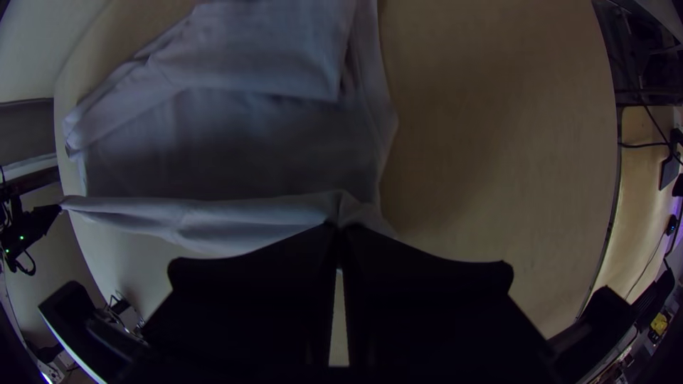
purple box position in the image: Not in view
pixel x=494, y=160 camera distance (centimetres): 18.3
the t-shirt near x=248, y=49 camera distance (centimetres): 16.7
